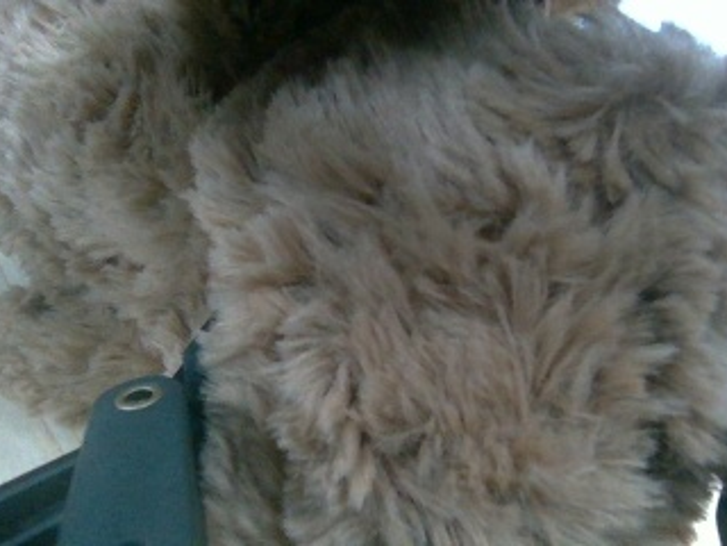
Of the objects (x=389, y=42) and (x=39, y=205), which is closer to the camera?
(x=389, y=42)

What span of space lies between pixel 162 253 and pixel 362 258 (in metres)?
0.056

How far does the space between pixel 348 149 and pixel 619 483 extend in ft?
0.193

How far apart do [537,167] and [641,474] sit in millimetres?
43

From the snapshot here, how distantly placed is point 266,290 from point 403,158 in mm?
28

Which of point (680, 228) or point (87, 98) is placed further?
point (87, 98)

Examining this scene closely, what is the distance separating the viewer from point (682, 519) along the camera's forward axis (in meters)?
0.064

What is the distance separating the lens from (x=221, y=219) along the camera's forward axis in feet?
0.264

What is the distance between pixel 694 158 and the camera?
2.59 inches

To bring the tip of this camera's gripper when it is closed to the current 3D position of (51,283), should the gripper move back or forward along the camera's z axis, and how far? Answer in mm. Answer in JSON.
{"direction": "forward", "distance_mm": 37}

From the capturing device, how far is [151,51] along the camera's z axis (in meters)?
0.104

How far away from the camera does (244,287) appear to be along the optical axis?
0.245 ft

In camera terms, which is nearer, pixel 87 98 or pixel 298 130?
pixel 298 130

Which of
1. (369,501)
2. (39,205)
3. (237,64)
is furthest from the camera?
(39,205)

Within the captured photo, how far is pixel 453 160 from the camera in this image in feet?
0.229

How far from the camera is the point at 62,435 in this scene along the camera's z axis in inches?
5.55

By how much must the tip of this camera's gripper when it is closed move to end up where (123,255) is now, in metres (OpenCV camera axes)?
(-0.070, -0.010, 0.005)

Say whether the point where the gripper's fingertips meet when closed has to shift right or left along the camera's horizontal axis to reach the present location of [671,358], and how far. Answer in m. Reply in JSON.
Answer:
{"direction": "right", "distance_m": 0.025}

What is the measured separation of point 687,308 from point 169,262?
94 mm

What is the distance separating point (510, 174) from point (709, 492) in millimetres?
51

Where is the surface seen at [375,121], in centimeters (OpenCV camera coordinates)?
(0.2, -2.3, 7.4)

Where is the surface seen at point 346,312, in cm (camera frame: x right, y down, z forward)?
(-0.2, 0.5, 6.8)

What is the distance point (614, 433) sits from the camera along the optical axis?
0.062m

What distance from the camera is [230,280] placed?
0.076 m

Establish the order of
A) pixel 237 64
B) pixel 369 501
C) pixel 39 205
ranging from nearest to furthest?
1. pixel 369 501
2. pixel 237 64
3. pixel 39 205

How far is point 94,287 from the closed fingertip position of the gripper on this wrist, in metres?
0.088

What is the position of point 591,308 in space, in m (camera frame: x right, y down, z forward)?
(0.030, 0.005, 0.064)
